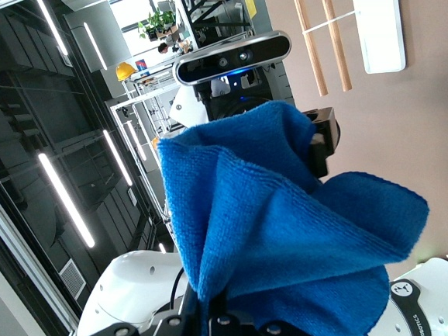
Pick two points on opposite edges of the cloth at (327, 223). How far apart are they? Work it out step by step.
Real size: about 12.2 cm
Edges: (178, 247), (427, 207)
Size in the image = sqrt((427 - 178)^2 + (247 - 207)^2) = 252 px
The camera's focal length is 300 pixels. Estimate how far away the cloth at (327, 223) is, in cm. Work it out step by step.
Distance from the camera = focal length * real size / size in the image = 300 * 12.2 / 252 = 14.5 cm
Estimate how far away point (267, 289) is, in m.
0.15
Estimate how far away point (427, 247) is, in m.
0.66
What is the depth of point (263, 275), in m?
0.15
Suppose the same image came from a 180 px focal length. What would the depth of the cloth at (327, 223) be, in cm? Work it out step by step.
Distance from the camera = focal length * real size / size in the image = 180 * 12.2 / 252 = 8.7 cm
